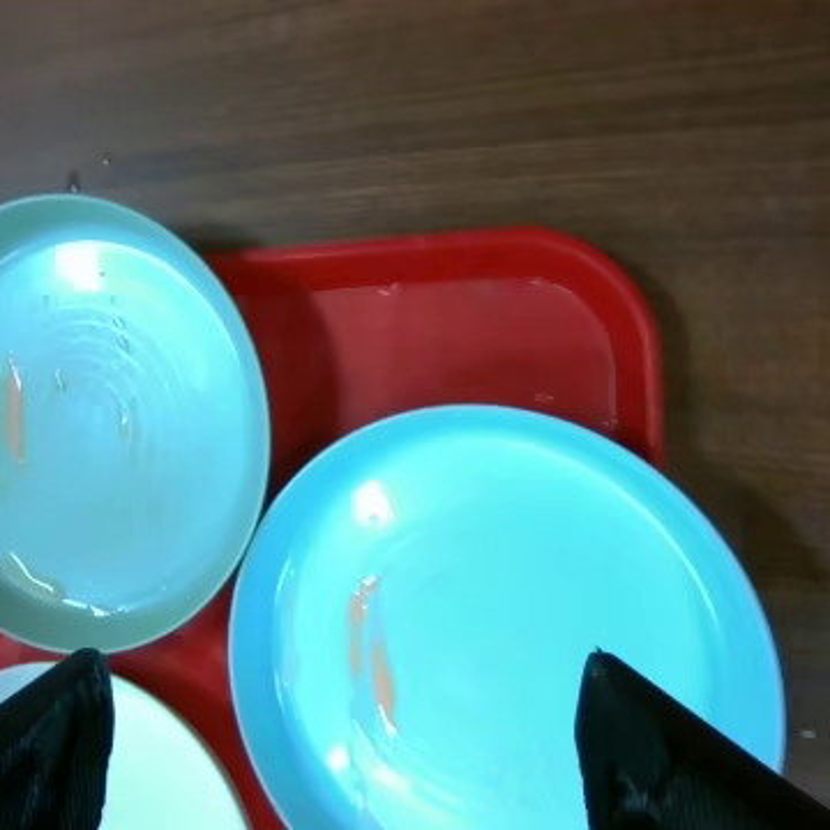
Direction to move the gripper sideways, toward the small tray at x=404, y=323: right.
To come in line with the gripper, the plate at x=480, y=549 has to travel across the image to the left.
Along the image's vertical axis, the plate at x=480, y=549 is displaced from the small tray at x=404, y=323 in this direction: down.
